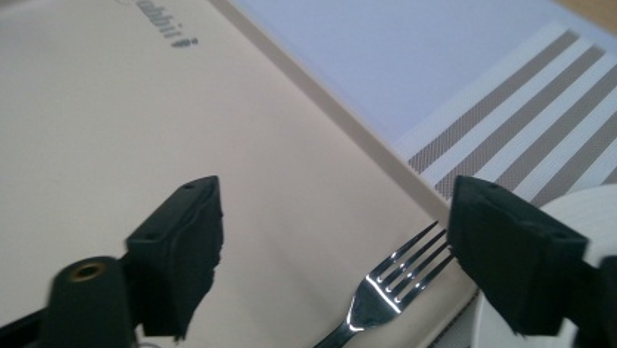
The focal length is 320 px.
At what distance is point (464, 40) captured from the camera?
0.826 feet

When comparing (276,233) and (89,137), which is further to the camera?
(89,137)

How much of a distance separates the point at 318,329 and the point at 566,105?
224mm

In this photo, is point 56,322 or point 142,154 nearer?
point 56,322

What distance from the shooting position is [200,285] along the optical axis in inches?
2.92

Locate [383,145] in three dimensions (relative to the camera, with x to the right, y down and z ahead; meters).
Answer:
(0.045, -0.017, 0.192)

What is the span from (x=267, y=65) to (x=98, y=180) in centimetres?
13.3

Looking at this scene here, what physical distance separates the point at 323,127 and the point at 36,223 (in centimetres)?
17.3

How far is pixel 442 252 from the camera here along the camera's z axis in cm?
17.2

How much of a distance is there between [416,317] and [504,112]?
5.96 inches

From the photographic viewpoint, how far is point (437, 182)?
0.194 meters

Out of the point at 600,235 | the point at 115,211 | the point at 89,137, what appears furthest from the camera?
the point at 89,137

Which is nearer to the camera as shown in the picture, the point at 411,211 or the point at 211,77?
the point at 411,211

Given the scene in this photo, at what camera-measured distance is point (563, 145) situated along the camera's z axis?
0.678ft

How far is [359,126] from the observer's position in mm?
199

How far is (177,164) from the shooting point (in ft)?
0.635

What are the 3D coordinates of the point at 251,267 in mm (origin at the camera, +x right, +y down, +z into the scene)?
(-30, 49, 167)

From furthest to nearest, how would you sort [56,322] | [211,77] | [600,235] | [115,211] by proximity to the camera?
[211,77] → [115,211] → [600,235] → [56,322]

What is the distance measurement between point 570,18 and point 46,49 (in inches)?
16.29

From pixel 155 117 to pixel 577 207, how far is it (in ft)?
0.792

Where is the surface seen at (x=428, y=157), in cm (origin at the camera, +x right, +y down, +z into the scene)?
(7.6, -1.1, 20.2)

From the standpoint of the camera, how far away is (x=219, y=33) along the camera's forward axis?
0.245 metres

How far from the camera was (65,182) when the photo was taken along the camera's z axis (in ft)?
0.608
